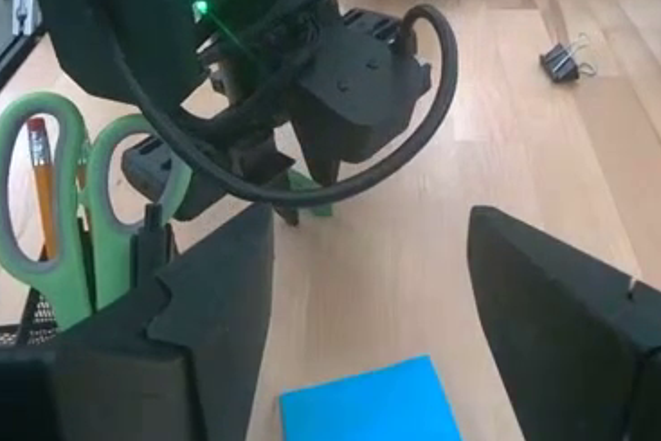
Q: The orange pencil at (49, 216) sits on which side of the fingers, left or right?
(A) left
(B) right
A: A
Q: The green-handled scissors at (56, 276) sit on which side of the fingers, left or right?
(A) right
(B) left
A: B
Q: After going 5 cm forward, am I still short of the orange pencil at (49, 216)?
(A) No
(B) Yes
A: B
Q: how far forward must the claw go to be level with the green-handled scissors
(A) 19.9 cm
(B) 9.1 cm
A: B
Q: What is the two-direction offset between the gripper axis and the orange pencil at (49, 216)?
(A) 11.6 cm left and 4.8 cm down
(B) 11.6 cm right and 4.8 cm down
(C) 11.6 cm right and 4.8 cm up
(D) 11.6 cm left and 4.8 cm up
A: A
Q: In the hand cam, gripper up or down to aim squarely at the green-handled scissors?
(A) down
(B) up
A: A
